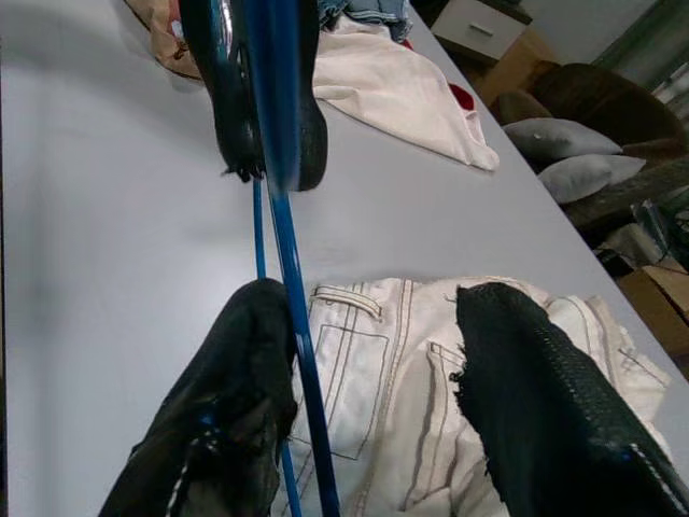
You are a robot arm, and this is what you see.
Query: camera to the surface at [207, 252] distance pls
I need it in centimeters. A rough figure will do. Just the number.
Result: 31
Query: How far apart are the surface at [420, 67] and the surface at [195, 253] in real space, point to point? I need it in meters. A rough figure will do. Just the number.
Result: 0.50
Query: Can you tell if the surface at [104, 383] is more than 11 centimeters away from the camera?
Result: Yes.
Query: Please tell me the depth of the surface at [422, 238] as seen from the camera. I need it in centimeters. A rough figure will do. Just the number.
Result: 44
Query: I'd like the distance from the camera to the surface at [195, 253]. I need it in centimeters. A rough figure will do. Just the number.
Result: 31
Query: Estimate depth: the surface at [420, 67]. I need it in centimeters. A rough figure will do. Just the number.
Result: 66
